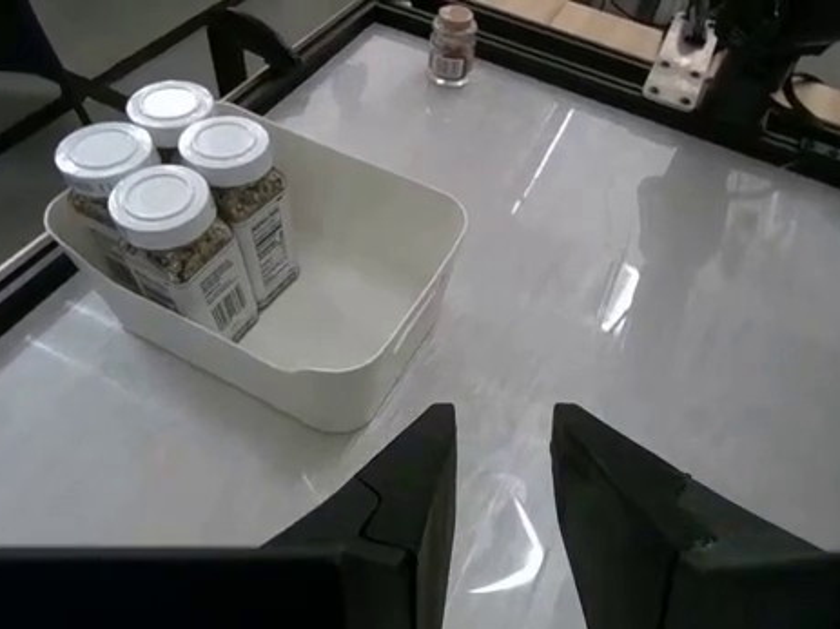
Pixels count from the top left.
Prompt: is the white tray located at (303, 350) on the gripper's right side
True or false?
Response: false

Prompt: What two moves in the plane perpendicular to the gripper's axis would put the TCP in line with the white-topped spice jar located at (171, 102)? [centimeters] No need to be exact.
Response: It's 16 cm left and 6 cm up.

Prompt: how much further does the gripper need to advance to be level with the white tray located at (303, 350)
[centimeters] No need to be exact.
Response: 23 cm more.

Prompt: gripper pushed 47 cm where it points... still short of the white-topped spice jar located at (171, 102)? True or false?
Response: false

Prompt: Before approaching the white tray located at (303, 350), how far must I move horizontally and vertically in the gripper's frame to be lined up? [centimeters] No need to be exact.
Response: It's 10 cm left and 8 cm down in the gripper's frame.

